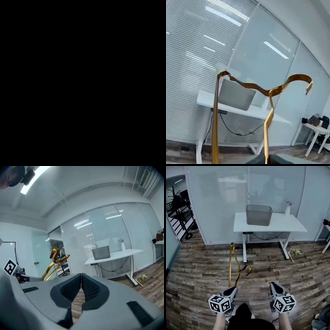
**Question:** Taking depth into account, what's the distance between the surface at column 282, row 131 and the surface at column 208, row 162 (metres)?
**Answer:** 1.61 metres.

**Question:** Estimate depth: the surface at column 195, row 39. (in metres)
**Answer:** 1.25 metres.

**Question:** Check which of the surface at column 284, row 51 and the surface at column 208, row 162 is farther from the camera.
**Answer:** The surface at column 284, row 51.

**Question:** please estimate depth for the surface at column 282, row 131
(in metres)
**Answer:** 1.96 metres.

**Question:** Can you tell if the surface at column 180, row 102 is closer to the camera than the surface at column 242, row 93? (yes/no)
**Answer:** No.

